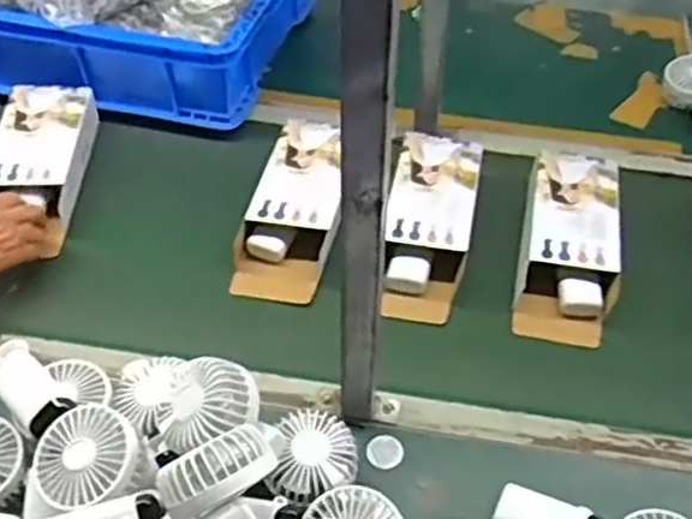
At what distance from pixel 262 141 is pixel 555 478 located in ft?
1.719

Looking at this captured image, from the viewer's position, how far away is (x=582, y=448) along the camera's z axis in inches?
28.14

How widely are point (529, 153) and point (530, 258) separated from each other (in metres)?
0.176

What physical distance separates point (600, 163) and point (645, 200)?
0.068 meters

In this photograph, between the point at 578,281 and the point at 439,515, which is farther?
the point at 578,281

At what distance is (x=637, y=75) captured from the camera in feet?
3.751

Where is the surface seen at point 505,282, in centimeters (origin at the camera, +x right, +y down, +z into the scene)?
(17.9, 2.7, 86.3)

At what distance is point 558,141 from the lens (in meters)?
0.961

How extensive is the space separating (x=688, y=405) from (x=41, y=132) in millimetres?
799

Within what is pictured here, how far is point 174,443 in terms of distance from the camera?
0.645 metres

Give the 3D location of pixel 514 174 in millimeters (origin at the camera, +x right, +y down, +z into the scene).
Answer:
(205, -100, 942)

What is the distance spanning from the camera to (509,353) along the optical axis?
2.832ft

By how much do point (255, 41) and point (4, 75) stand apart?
0.328m

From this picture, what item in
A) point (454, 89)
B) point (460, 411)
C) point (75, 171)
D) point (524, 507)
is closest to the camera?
point (524, 507)

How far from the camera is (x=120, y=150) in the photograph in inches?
39.06

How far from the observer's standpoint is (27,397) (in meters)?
0.689

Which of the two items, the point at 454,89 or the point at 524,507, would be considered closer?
the point at 524,507

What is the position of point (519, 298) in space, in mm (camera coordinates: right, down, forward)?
(192, 44, 847)

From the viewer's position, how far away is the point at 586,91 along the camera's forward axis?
1.145m

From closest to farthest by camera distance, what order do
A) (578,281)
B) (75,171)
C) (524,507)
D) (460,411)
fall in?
(524,507)
(460,411)
(578,281)
(75,171)

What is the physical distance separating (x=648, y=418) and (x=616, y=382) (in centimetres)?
5.0

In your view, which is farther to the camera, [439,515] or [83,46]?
[83,46]

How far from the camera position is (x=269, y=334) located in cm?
85.0
